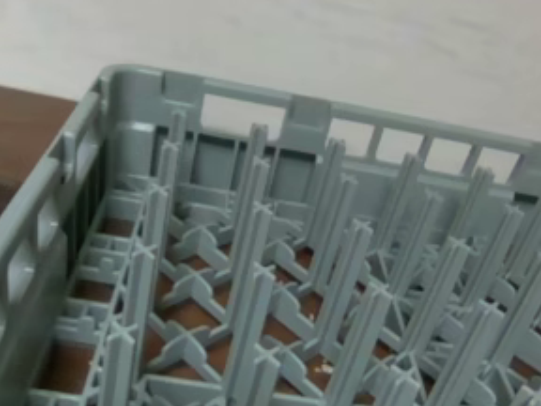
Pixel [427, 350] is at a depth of 14.4 inches.
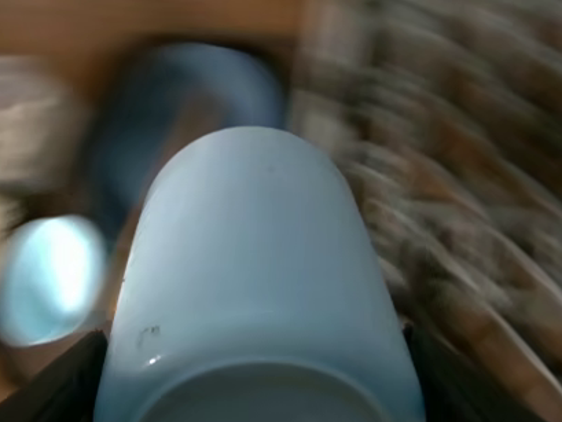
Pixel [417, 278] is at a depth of 13.0 inches.
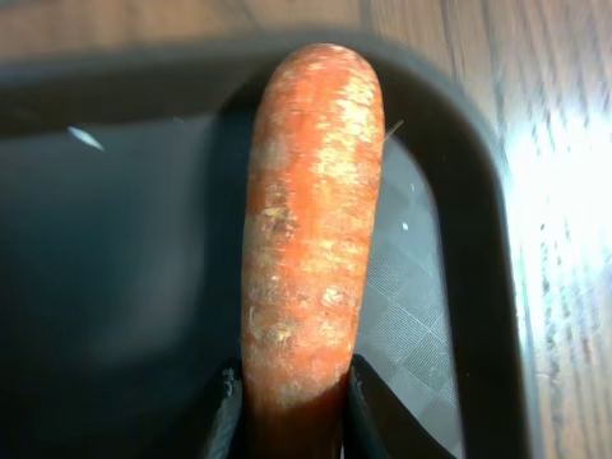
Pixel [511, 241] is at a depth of 3.9 inches.
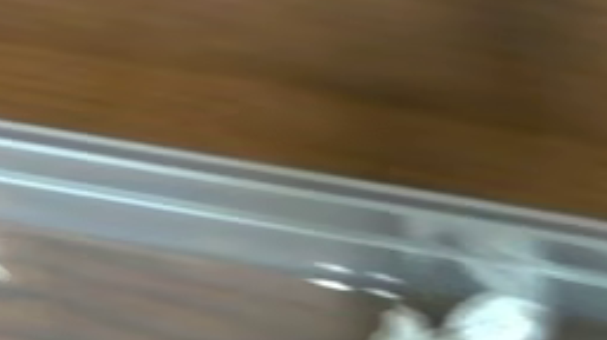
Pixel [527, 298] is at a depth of 9.6 inches.
